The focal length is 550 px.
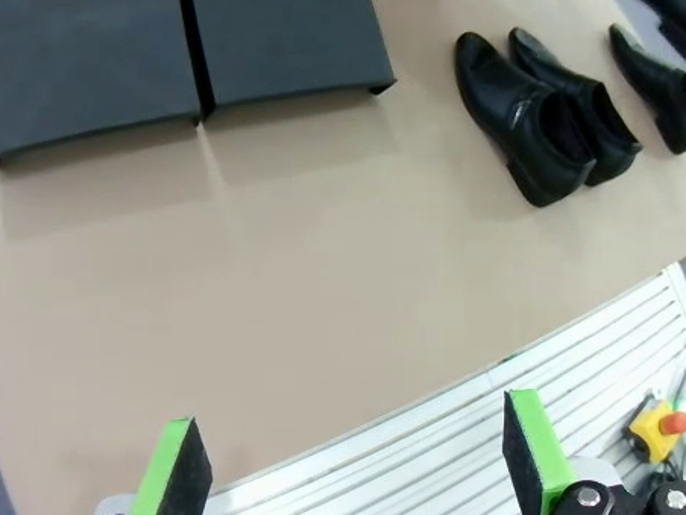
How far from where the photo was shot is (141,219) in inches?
20.84

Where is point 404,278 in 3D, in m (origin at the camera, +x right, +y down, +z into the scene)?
(0.067, 0.023, 0.600)

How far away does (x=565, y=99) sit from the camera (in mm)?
703

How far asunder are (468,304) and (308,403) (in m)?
0.22

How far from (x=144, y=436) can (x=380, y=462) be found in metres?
0.32

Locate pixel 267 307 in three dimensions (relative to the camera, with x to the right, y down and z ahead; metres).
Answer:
(-0.075, 0.050, 0.542)

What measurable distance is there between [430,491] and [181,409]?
0.36m

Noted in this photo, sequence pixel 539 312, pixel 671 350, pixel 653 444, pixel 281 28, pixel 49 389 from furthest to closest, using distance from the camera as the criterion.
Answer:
1. pixel 671 350
2. pixel 653 444
3. pixel 539 312
4. pixel 281 28
5. pixel 49 389

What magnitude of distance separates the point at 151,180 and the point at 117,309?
0.14m

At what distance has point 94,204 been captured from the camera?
0.52 metres

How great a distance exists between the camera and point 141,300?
19.88 inches

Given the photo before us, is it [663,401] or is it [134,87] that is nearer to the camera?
[134,87]

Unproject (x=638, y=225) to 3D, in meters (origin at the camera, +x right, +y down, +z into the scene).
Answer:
(0.451, -0.050, 0.759)

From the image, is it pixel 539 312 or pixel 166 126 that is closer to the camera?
pixel 166 126

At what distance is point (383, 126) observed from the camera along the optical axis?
2.162ft

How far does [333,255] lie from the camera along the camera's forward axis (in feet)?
1.91

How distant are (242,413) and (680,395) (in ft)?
2.53

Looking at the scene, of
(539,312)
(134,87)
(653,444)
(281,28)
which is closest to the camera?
(134,87)

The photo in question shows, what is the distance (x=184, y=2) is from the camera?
54.3 cm

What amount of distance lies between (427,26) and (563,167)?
29.0 cm

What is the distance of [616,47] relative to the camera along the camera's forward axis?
0.88 meters

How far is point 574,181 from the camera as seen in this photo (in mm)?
643

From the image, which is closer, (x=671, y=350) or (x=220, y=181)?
(x=220, y=181)
